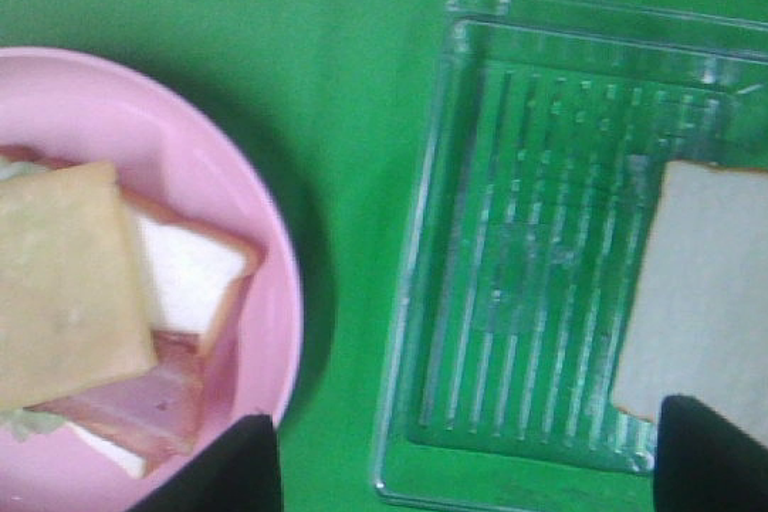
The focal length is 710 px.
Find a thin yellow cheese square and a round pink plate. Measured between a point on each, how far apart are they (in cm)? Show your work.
Thin yellow cheese square: at (74, 322), depth ≈ 29.4 cm
Round pink plate: at (71, 105), depth ≈ 30.3 cm
Gap across the image ≈ 9.1 cm
Depth gap = 30.3 − 29.4 = 0.9 cm
Straight-line distance = √(gap across the image² + depth gap²) = √(9.1² + 0.9²) = 9.1 cm
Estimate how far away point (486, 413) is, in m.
0.32
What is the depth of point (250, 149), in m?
0.31
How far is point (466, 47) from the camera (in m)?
0.30
